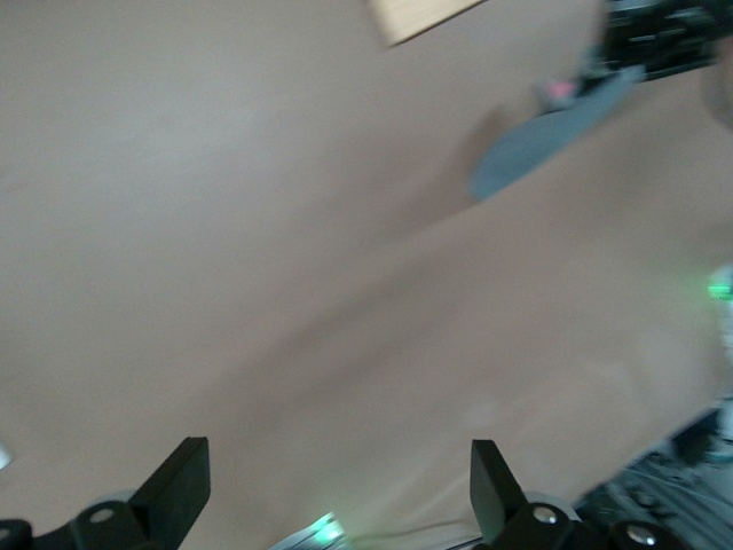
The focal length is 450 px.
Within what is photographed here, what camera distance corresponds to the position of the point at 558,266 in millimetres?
734

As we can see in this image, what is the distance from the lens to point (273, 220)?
0.61 m

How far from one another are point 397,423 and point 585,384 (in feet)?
1.17

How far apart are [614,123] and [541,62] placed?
163 mm

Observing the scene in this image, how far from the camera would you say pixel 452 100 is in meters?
0.64

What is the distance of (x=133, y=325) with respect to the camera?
594 mm

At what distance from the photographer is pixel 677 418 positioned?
874mm

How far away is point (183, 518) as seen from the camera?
13.0cm

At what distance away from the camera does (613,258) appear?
758 millimetres

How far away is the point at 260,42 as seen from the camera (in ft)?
1.84

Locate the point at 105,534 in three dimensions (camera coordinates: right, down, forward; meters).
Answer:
(-0.058, 0.056, 0.096)

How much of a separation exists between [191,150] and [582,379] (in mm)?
738

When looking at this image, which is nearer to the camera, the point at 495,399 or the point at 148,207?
the point at 148,207

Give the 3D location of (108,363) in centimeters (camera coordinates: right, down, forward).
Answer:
(-35.4, 11.3, 59.5)

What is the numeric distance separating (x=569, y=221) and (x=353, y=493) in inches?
22.43

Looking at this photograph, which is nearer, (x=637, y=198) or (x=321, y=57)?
(x=321, y=57)

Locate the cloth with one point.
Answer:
[551, 138]

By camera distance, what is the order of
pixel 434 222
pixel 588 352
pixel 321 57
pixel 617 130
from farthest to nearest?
pixel 588 352 > pixel 617 130 > pixel 434 222 > pixel 321 57

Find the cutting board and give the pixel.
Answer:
(418, 16)
